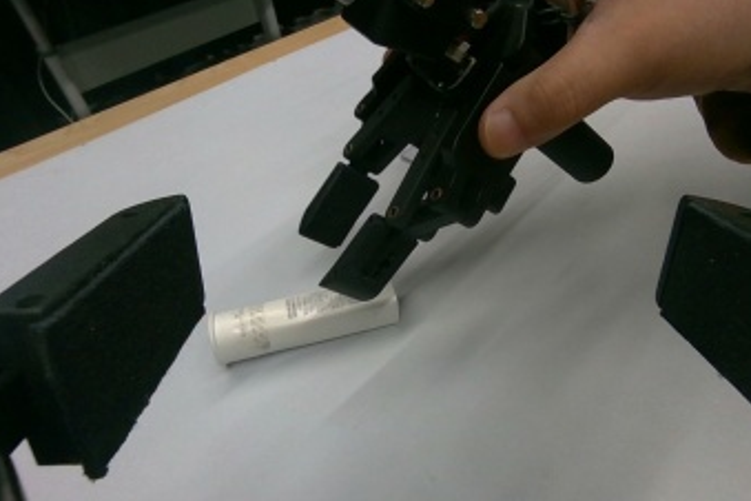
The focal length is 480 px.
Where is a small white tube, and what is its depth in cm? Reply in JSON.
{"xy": [275, 326], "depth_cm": 22.4}
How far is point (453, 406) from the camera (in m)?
0.21
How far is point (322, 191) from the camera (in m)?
0.23
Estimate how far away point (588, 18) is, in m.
0.16
